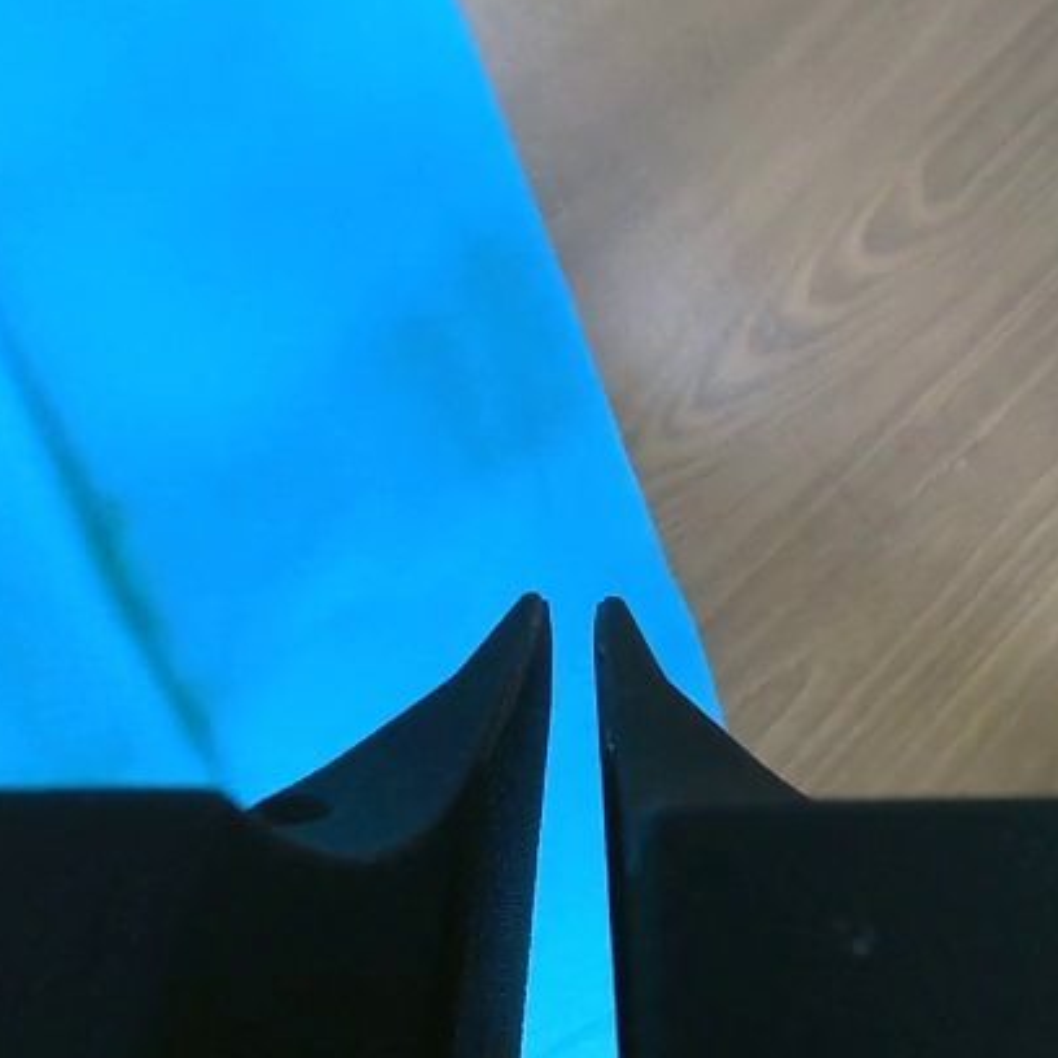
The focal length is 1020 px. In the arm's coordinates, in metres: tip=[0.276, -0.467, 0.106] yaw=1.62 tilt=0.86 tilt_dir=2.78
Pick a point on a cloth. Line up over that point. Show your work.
Cloth: pixel (423, 322)
Going straight down, the gripper lands at: (432, 544)
Gap right in the picture ≈ -0.002 m
Gap up in the picture ≈ 0.047 m
Picture right, in the arm's axes = (cos(yaw), sin(yaw)) = (cos(1.62), sin(1.62)) = (-0.049, 0.999)
Picture up, in the arm's axes = (-sin(yaw), cos(yaw)) = (-0.999, -0.049)
Move = gap right × picture right + gap up × picture up = -0.002 × (-0.049, 0.999) + 0.047 × (-0.999, -0.049) = (-0.047, -0.004) m
Target = tip + move = (0.276, -0.467) + (-0.047, -0.004) = (0.229, -0.471) m
Distance to move = √((-0.047)² + (-0.004)²) = 0.047 m
Lined up before the move (within 0.02 m)? 0.047 ≥ 0.02, so no
